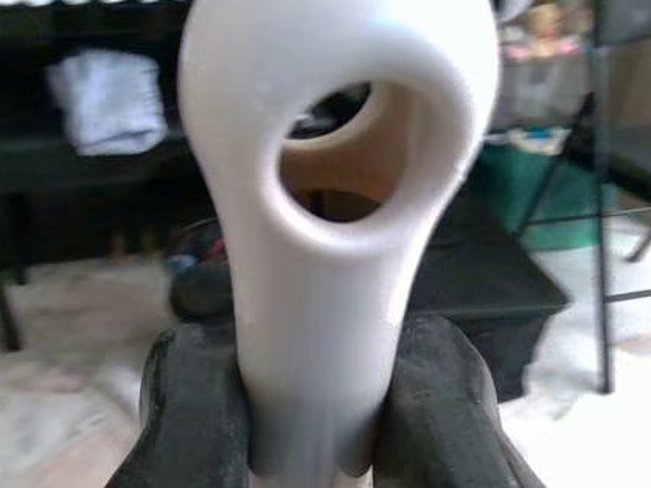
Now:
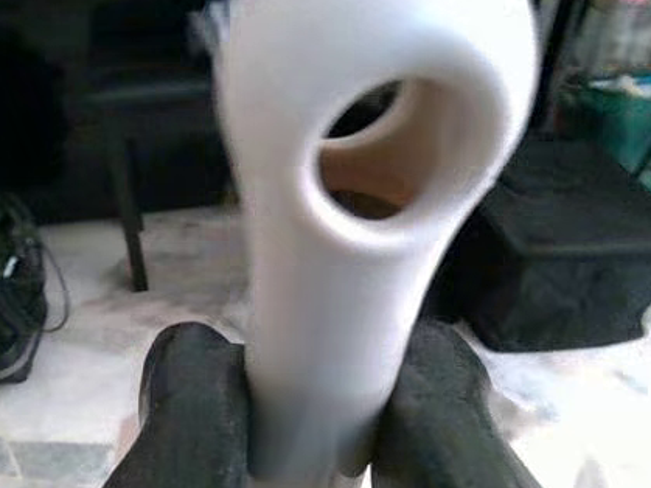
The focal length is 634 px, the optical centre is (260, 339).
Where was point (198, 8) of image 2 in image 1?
[54, 63]
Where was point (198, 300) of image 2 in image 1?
[75, 360]
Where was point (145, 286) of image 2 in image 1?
[17, 346]
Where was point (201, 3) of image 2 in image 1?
[57, 59]
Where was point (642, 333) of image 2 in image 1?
[523, 392]
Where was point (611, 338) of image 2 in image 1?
hidden
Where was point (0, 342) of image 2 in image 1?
out of view
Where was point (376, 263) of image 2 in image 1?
moved
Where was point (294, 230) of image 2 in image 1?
moved
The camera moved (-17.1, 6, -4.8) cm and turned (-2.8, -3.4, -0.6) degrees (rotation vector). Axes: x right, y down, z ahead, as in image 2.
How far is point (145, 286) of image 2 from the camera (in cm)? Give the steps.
Same point in image 1: (17, 346)
Lens distortion: small
Corrected for the turn = (17, 346) rotated by (2.8, 3.4, 0.6) degrees = (59, 313)
Disparity in x = 59 - 145 = -86 px
Pixels from centre = 59 - 260 = -201 px
Depth = (focal length * move right - pixels from centre * move ahead) / disparity = (634 * (-17.1) - (-201) * (-4.8)) / (-86) = (-10841.4 - 964.8) / (-86) = -11806.2 / (-86) = 137.3 cm
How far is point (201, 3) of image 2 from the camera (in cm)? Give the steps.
Same point in image 1: (57, 59)
Lens distortion: small
Corrected for the turn = (57, 59) rotated by (2.8, 3.4, 0.6) degrees = (97, 24)
Disparity in x = 97 - 201 = -104 px
Pixels from centre = 97 - 260 = -163 px
Depth = (focal length * move right - pixels from centre * move ahead) / disparity = (634 * (-17.1) - (-163) * (-4.8)) / (-104) = (-10841.4 - 782.4) / (-104) = -11623.8 / (-104) = 111.8 cm
